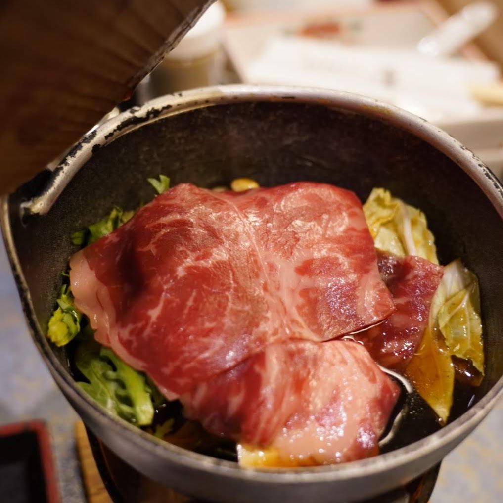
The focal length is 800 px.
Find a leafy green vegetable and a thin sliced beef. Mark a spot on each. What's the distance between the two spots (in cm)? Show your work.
Leafy green vegetable: at (448, 337), depth ≈ 28.6 cm
Thin sliced beef: at (228, 278), depth ≈ 26.4 cm
Gap in the image plane ≈ 8.1 cm
Depth gap = 28.6 - 26.4 = 2.2 cm
Total distance = sqrt(gap in the image plane^2 + depth gap^2) = sqrt(8.1^2 + 2.2^2) = 8.4 cm
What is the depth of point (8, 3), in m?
0.185
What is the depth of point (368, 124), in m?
0.301
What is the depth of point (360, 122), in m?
0.301
